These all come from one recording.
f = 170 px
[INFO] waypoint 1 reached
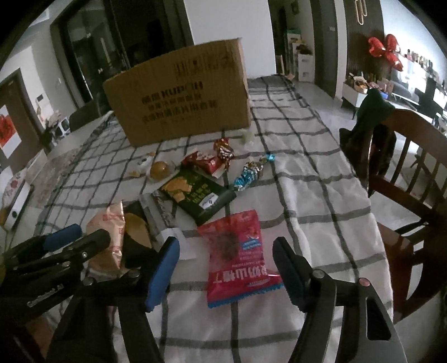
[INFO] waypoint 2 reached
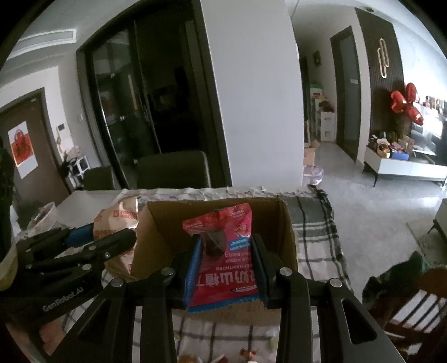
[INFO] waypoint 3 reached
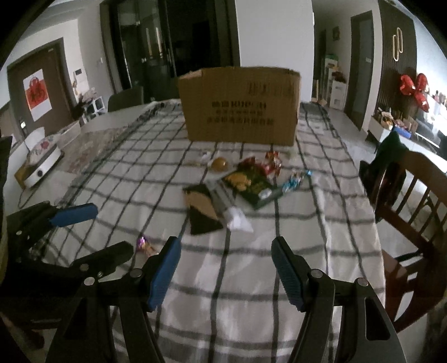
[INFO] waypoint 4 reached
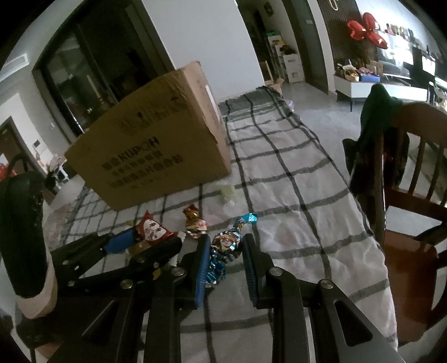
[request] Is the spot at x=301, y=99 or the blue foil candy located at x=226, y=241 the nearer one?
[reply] The blue foil candy located at x=226, y=241, I think.
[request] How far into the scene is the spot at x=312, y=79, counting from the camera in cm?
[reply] Its depth is about 235.6 cm.
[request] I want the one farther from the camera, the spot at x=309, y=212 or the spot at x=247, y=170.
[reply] The spot at x=247, y=170 lies farther out.
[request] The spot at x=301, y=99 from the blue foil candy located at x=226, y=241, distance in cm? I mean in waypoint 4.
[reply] It comes to 258.6 cm.
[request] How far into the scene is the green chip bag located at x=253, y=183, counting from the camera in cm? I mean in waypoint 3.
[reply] Roughly 25.4 cm.
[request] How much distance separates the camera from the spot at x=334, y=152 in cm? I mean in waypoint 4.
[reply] It's about 119.0 cm away.
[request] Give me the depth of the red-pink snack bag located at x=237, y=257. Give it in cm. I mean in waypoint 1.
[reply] 12.1 cm.
